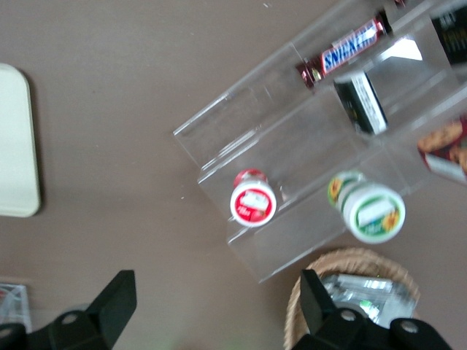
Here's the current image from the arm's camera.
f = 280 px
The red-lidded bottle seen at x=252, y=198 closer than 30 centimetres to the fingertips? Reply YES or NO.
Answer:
YES.
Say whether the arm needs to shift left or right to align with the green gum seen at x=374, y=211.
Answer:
Looks like right.
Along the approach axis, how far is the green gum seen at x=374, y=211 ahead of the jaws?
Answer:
The green gum seen at x=374, y=211: 11.6 centimetres.
